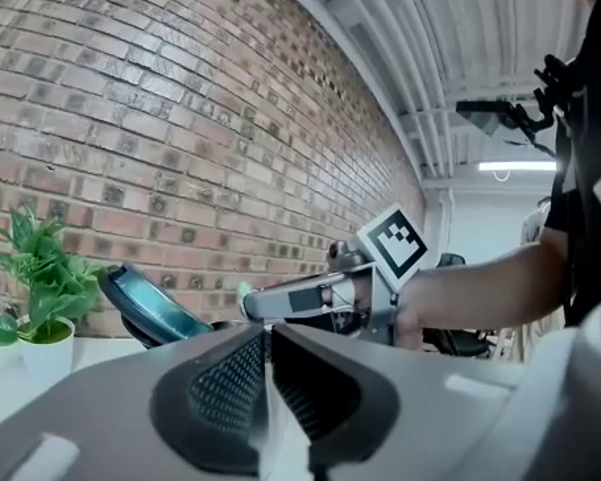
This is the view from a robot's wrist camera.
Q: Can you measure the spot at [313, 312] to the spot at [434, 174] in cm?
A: 372.3 centimeters
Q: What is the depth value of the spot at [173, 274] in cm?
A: 44.6 centimeters
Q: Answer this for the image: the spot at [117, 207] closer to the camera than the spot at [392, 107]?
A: yep
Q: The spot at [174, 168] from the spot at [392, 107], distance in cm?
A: 228.5 centimeters
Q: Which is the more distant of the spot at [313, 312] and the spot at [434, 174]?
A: the spot at [434, 174]
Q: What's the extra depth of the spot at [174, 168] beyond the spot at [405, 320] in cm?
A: 21.1 centimeters
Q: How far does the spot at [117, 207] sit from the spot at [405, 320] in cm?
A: 55.0 centimeters
